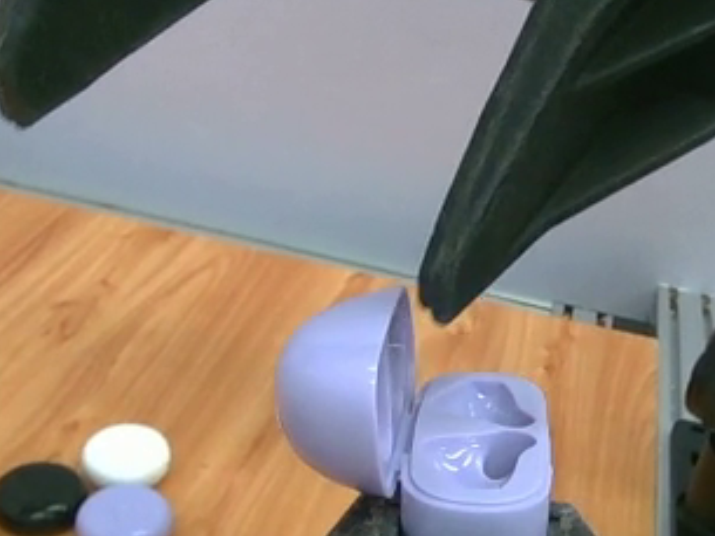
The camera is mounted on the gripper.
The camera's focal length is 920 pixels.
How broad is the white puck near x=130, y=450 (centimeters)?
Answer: Around 4.8 centimeters
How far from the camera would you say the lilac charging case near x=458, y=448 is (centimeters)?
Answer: Around 12.7 centimeters
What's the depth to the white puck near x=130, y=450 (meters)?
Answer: Around 0.528 meters
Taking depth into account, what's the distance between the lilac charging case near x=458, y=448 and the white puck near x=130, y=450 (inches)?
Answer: Around 17.6 inches
